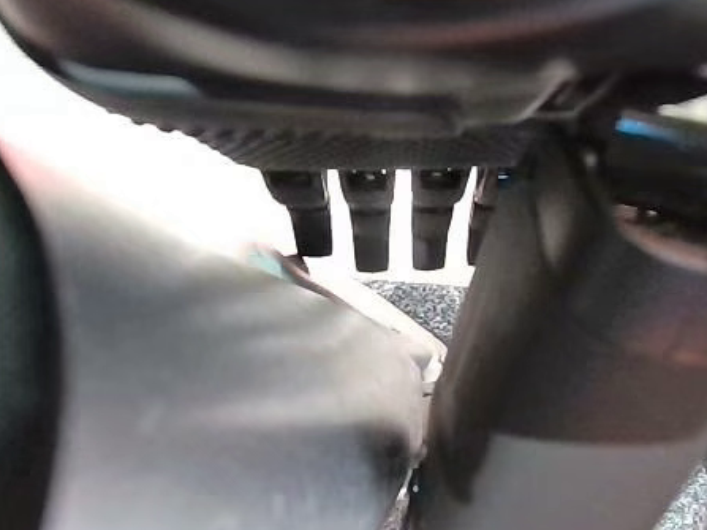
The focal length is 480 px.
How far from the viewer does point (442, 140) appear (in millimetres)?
72

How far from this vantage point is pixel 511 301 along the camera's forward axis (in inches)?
2.57

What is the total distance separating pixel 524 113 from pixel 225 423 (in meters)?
0.057

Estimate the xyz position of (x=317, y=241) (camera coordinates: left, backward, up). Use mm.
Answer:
(11, -150, 7)

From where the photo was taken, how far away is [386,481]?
94 millimetres

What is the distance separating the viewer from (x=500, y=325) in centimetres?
6.8

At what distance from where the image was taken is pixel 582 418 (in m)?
0.062

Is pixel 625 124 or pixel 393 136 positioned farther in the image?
pixel 393 136

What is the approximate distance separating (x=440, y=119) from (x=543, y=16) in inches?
0.69

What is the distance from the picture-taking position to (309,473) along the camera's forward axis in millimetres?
76

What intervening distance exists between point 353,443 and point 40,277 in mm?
55

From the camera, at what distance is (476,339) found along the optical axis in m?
0.074

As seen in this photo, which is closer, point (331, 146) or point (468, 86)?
point (468, 86)

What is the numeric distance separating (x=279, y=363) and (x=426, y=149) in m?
0.041

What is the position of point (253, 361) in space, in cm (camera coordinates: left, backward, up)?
(1.4, -7.2, -1.4)

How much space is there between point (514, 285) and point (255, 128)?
44 mm

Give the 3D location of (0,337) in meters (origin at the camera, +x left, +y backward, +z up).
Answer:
(0.033, -0.049, -0.007)

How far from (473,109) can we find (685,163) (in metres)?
0.026

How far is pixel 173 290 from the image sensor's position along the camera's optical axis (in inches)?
2.63

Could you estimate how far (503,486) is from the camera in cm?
7.5
